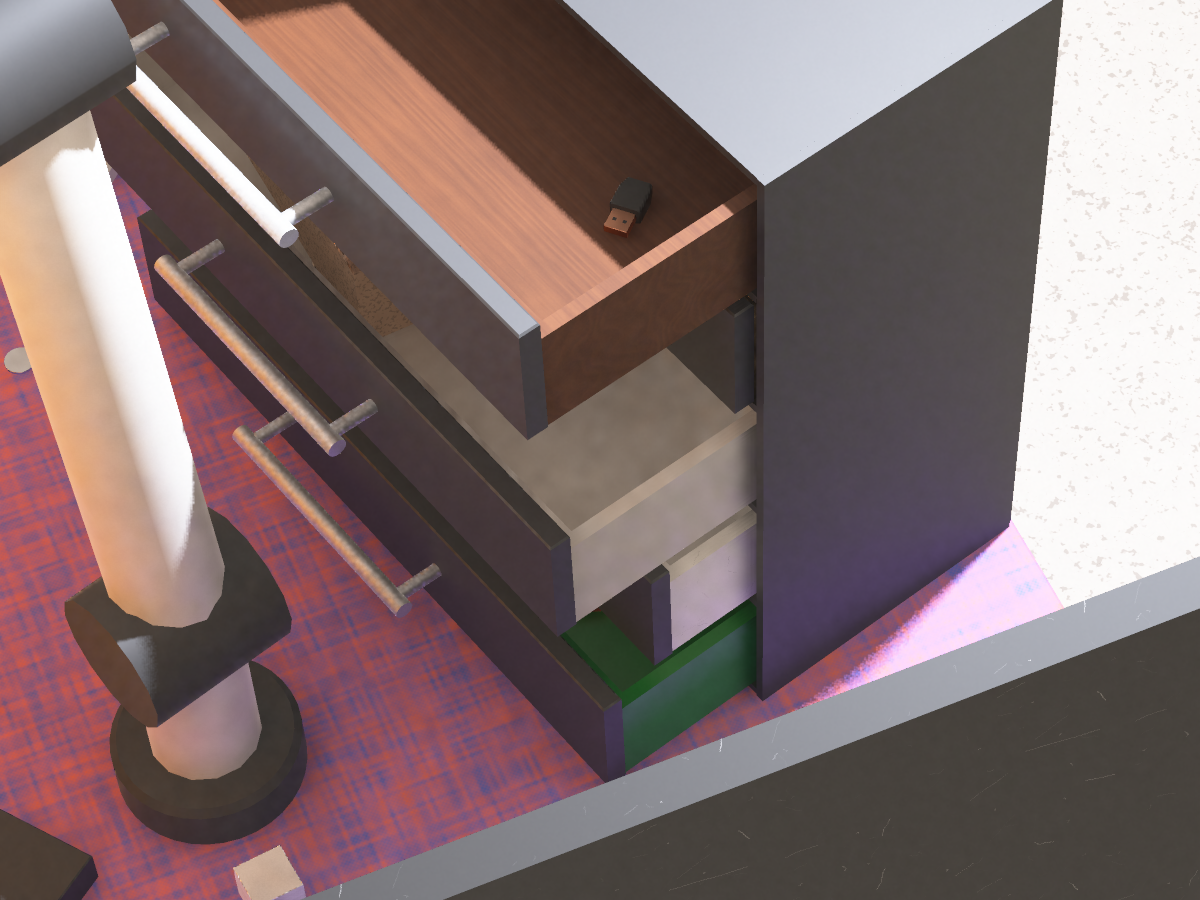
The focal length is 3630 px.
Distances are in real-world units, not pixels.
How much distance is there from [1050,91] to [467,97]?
0.933 ft

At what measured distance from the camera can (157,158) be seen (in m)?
1.918

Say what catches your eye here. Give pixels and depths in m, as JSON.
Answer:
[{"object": "coin", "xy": [17, 361], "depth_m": 2.145}]

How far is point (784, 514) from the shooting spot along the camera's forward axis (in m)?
1.862

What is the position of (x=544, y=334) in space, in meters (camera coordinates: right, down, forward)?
(-0.025, -0.051, 1.618)

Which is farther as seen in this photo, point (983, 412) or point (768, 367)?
point (983, 412)

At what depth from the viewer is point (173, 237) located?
208.9cm

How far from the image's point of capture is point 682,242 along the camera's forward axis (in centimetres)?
164.6

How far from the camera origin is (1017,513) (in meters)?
3.086

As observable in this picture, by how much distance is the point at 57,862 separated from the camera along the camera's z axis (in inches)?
75.64

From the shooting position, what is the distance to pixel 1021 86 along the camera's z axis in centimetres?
172.9

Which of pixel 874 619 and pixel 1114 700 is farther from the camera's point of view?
pixel 874 619

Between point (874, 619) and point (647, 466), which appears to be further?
point (874, 619)

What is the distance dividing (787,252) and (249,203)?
0.252m

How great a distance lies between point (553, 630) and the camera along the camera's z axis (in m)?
1.806

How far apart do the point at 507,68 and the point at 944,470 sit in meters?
0.343

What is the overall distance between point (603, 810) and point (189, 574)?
57.3cm

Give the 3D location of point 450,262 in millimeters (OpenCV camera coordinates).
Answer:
(-67, -84, 1625)
